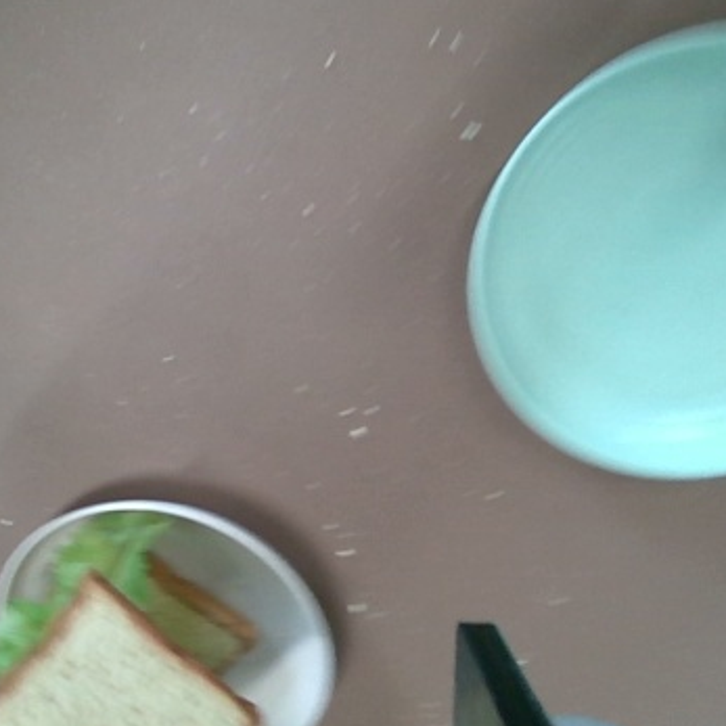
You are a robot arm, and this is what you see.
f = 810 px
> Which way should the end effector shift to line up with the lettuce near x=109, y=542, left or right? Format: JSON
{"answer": "left"}
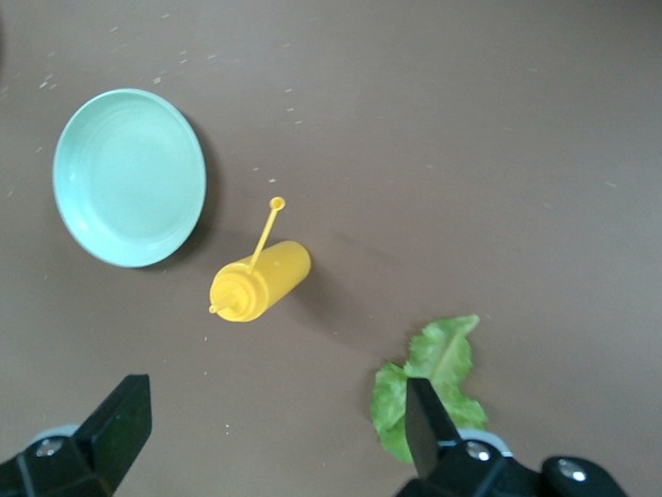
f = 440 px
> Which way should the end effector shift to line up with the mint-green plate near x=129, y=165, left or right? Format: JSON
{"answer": "left"}
